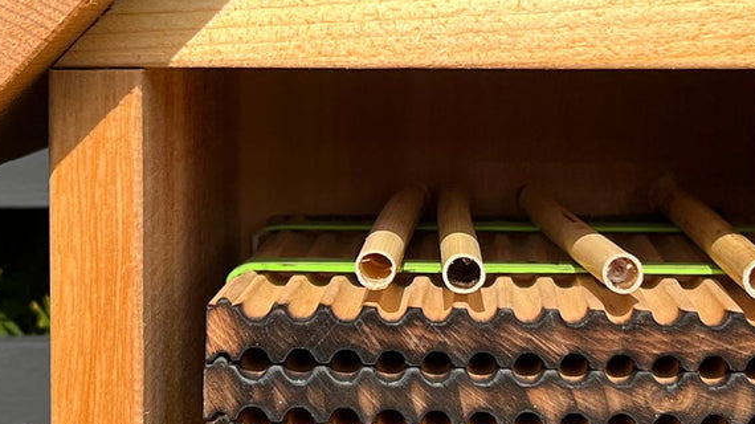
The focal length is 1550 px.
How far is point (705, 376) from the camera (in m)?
0.390
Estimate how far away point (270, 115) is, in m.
0.533
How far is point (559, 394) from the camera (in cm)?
38.6
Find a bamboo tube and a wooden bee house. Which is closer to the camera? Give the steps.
Bamboo tube: at (583, 243), depth: about 41.2 cm
Wooden bee house: at (579, 29), depth: about 36.9 cm
Comparison: 36.9 < 41.2
Closer to the camera: wooden bee house
